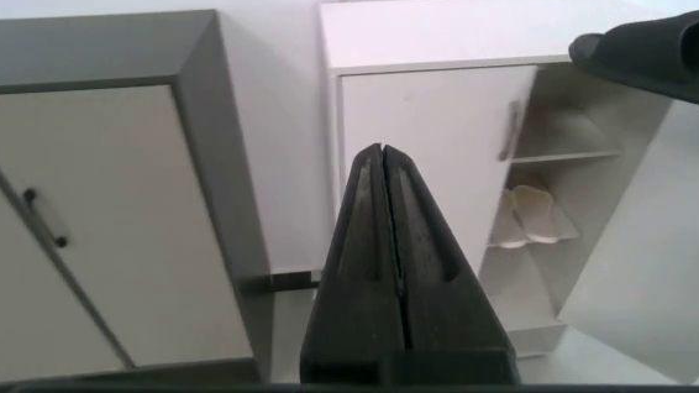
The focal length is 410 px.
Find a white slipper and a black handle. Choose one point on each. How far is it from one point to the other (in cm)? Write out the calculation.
White slipper: pixel (532, 200), depth: about 75.0 cm
Black handle: pixel (58, 239), depth: about 50.4 cm
Offset across the image: about 70.3 cm
Depth offset = 75.0 - 50.4 = 24.6 cm
Straight-line distance = sqrt(offset across the image^2 + depth offset^2) = sqrt(70.3^2 + 24.6^2) = 74.5 cm
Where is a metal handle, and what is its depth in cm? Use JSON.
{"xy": [511, 126], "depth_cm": 46.8}
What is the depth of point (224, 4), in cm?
58.3
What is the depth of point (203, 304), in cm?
61.2
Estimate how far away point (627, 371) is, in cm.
83.8
